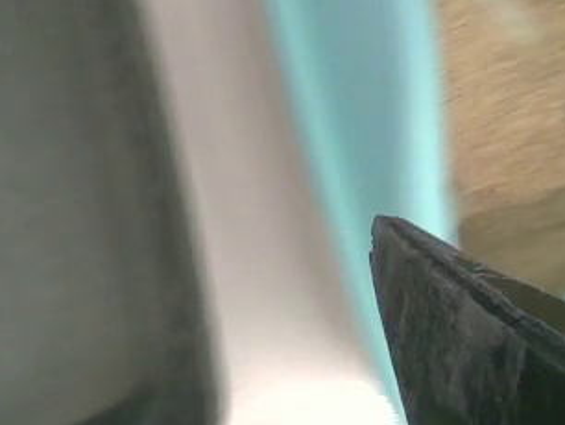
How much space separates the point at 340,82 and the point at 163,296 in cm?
16.5

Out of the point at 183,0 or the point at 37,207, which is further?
the point at 183,0

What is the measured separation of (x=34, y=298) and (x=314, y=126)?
0.188 meters

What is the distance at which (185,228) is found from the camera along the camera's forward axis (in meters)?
0.378

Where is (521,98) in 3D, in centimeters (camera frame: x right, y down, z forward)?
(16.4, -8.0, 52.4)

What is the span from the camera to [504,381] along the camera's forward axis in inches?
3.93

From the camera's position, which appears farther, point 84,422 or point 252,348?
point 252,348

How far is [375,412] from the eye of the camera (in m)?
0.495

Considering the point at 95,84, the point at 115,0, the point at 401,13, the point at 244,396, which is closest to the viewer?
the point at 401,13

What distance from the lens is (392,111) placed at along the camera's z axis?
0.339m

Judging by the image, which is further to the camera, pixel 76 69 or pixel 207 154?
pixel 207 154

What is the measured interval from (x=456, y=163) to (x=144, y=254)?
22.1 cm

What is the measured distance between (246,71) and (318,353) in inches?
7.32

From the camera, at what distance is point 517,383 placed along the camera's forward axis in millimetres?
96

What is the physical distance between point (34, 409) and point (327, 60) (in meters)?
0.255

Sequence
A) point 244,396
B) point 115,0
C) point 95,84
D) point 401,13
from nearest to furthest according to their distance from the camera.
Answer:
point 401,13
point 115,0
point 95,84
point 244,396

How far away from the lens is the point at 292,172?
0.467 metres

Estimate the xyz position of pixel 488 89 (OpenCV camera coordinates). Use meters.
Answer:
(0.140, -0.086, 0.516)

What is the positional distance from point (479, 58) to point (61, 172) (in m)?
0.296

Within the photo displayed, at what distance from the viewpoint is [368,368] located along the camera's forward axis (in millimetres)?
492

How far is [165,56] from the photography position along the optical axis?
433 mm

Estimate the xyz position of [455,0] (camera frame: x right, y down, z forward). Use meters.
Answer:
(0.118, -0.147, 0.508)

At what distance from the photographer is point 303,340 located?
0.473m
